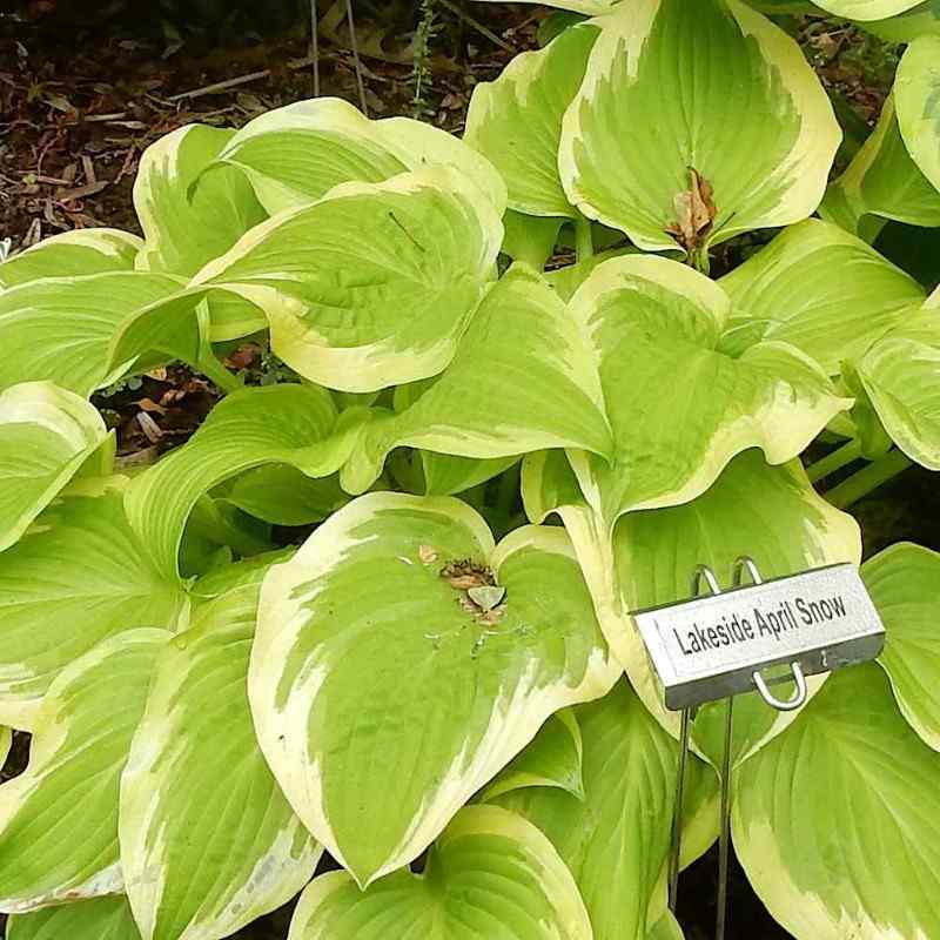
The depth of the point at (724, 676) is 62.2 centimeters.
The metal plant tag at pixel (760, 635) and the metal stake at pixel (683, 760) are 7.4 centimeters apart.
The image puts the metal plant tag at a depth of 63.2 centimeters.
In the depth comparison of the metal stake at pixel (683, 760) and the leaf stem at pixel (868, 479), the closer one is the metal stake.
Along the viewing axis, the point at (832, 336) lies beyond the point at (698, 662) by 23.0 centimeters.
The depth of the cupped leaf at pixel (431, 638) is 72.3 centimeters.
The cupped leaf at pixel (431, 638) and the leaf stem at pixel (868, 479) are 27.1 centimeters apart.
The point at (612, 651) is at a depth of 71.1 centimeters.
